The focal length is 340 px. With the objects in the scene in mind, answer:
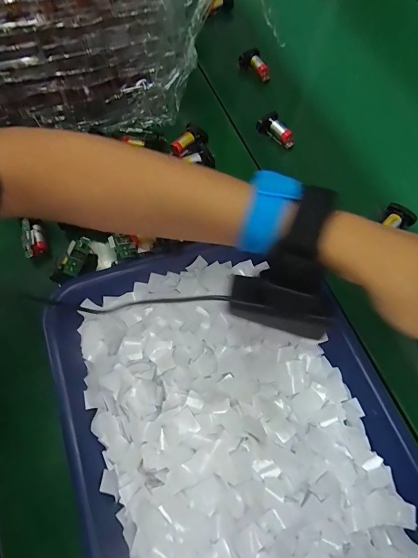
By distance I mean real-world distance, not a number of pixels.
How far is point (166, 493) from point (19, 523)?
0.487 ft

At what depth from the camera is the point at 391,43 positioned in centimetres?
82.0

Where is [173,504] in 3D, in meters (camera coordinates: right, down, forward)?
(-0.026, 0.165, 0.251)

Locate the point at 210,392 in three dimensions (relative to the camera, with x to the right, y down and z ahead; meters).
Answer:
(0.001, 0.097, 0.293)

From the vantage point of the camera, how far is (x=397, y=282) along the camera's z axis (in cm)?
19.0

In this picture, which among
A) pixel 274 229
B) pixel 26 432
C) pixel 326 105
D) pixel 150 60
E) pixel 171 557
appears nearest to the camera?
pixel 274 229

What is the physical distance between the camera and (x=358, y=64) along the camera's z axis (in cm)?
85.9

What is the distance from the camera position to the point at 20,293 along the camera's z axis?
0.357 metres

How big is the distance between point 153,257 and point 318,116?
84.5 cm

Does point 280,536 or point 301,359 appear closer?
point 280,536

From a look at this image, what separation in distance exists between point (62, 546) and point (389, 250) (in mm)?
357

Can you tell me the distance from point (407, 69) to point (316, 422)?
3.143 feet

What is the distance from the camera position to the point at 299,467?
0.872 feet

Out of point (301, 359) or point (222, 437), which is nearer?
point (222, 437)

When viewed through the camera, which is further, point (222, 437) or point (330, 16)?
point (330, 16)

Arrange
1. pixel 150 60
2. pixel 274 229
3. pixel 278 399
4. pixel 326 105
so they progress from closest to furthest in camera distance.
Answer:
pixel 274 229
pixel 278 399
pixel 150 60
pixel 326 105

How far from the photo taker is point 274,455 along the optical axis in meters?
0.268

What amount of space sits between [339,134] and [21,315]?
974mm

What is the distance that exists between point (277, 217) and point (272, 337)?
0.154m

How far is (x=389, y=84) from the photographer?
89.1cm

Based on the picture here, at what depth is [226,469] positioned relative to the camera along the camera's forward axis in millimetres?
260

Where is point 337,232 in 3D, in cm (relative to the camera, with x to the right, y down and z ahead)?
(7.0, -2.6, 18.8)

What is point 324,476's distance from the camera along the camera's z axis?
0.271 m
